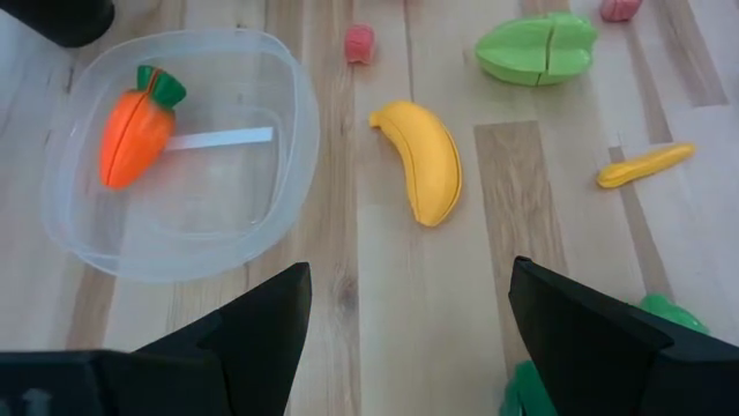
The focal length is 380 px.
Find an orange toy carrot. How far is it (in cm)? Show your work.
Position in the image: (140, 127)
Opposite edges: (107, 185), (169, 74)
Size in the image = √((169 − 107)² + (185 − 74)²) = 127 px
True size ≈ 9.0 cm
Depth = focal length × true size / size in the image = 380 × 9.0 / 127 = 26.9 cm
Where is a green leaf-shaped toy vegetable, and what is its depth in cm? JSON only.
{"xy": [535, 52], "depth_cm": 25.1}
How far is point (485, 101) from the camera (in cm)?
28.0
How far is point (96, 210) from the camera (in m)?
0.266
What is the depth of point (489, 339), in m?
0.228
